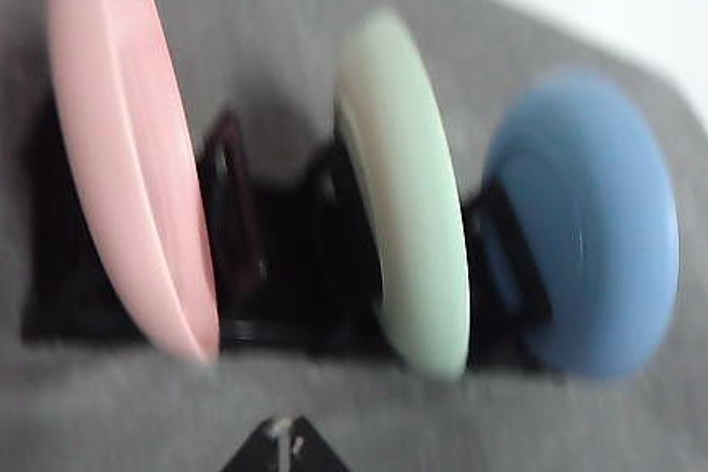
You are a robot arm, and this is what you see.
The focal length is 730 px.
What's the offset between my fingertips and the pink plate at (119, 102), per axis of my own frame? Reply in plain English.
For the tool tip to get to the pink plate at (119, 102), move it 5cm to the left, 4cm up and 13cm forward.
